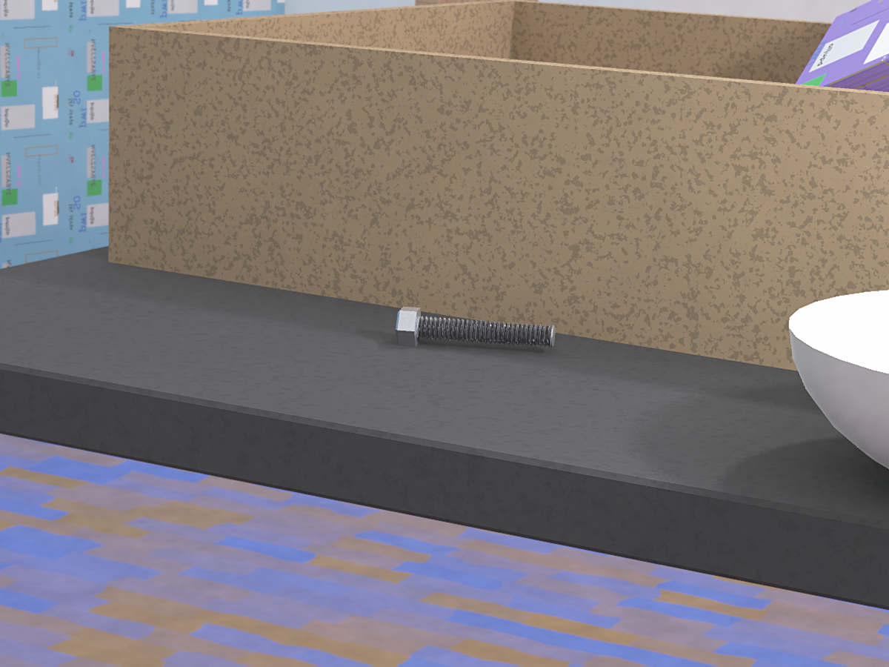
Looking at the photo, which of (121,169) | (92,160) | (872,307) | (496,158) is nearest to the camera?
(872,307)

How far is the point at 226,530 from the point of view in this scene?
3.228m

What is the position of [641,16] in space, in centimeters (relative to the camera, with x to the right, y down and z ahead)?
(12.4, -19.8, 137.6)

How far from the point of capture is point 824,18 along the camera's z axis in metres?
4.062

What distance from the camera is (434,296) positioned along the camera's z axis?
1.027 meters

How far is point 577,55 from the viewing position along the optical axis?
1.404 metres

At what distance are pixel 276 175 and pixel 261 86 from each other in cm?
4.3

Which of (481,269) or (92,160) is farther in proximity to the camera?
(92,160)

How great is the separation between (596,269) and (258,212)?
0.613ft

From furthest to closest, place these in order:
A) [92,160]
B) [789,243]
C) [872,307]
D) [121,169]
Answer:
[92,160], [121,169], [789,243], [872,307]

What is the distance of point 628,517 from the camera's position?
2.515ft

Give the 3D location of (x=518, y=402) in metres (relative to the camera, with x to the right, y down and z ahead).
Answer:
(0.029, 0.027, 0.864)

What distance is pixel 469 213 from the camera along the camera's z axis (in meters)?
1.010

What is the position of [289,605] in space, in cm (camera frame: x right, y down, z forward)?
(-20.6, 36.1, 291.2)

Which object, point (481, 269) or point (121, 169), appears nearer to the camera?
point (481, 269)

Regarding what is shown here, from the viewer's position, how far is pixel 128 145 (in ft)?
3.640

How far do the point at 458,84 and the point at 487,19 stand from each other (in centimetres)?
40.5

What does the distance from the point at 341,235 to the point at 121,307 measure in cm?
11.1

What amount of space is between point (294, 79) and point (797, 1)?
317.2 cm

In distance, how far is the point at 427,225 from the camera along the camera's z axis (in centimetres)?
102.3

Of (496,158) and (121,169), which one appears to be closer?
(496,158)

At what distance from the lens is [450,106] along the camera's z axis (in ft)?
3.301

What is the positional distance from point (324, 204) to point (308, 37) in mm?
209
